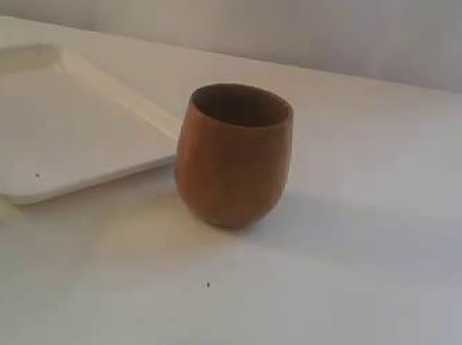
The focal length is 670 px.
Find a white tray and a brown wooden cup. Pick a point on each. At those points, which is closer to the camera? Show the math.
White tray: pixel (40, 123), depth ≈ 53.5 cm
Brown wooden cup: pixel (235, 141), depth ≈ 39.7 cm
Compare the depths: 39.7 < 53.5
Closer to the camera: brown wooden cup
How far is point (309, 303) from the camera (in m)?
0.392
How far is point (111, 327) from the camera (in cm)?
35.6
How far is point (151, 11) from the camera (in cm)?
71.8
